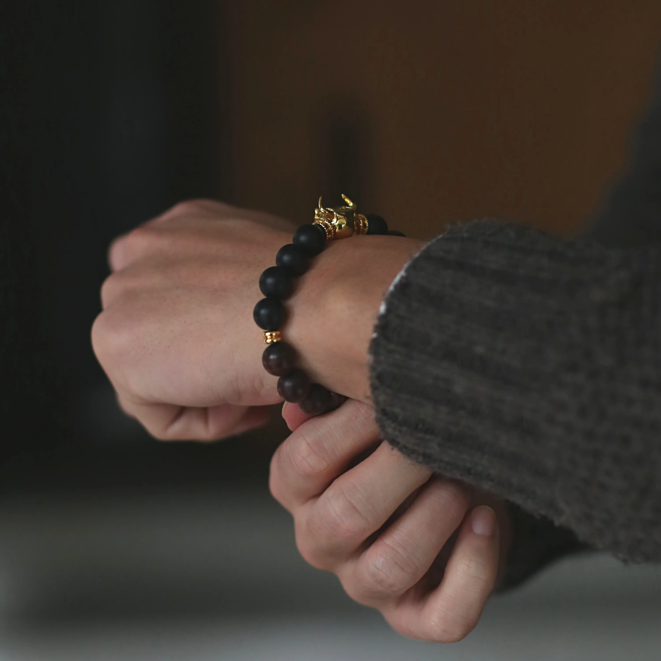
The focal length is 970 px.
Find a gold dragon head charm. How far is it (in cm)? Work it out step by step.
Position in the image: (340, 220)
Edge pixels: (314, 217), (367, 224)
Size in the image = sqrt((367 - 314)**2 + (224 - 217)**2) = 53 px
Real size ~ 1.8 cm
Depth = focal length * real size / size in the image = 970 * 1.8 / 53 = 32.9 cm
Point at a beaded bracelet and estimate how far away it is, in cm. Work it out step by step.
Position in the image: (284, 288)
Edge pixels: (280, 395), (344, 195)
Size in the image = sqrt((344 - 280)**2 + (395 - 195)**2) = 210 px
Real size ~ 6.8 cm
Depth = focal length * real size / size in the image = 970 * 6.8 / 210 = 31.4 cm
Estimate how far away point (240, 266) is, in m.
0.343
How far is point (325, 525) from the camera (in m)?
0.321
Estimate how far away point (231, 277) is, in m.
0.340
